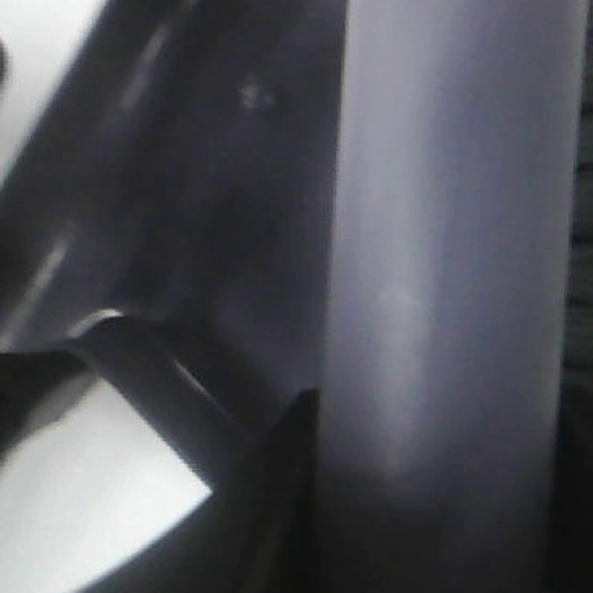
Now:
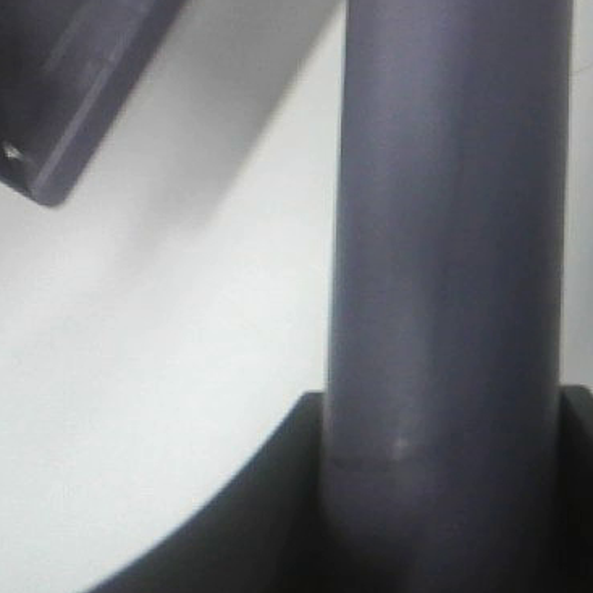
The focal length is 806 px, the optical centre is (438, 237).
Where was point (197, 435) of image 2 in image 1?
out of view
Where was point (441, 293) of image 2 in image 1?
moved
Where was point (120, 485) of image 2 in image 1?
out of view
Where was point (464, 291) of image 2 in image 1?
moved
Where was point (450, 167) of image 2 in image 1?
moved
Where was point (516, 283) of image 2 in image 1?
moved
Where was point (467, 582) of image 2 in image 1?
moved
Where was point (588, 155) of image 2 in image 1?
out of view
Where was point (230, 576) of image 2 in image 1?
on the gripper
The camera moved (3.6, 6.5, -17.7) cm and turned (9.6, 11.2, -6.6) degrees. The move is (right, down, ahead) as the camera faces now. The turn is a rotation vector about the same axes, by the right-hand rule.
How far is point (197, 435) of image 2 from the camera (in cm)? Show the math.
Match in image 1: out of view, so can't triangulate
Depth by eye ≈ 34.9 cm
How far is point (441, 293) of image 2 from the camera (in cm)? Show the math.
Match in image 1: it moved, so can't triangulate
Depth by eye ≈ 8.7 cm
